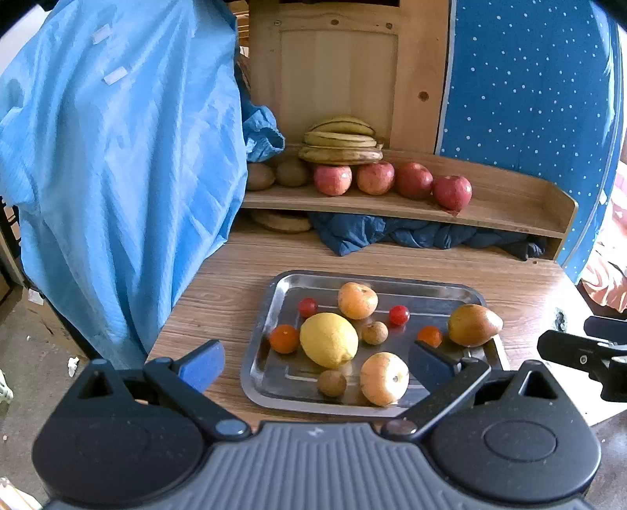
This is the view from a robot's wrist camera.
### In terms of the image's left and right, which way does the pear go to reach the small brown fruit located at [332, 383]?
left

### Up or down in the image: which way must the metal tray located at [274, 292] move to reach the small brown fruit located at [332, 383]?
down

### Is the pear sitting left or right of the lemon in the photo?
right

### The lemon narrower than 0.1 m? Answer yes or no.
yes

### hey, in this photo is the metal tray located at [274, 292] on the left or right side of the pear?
left

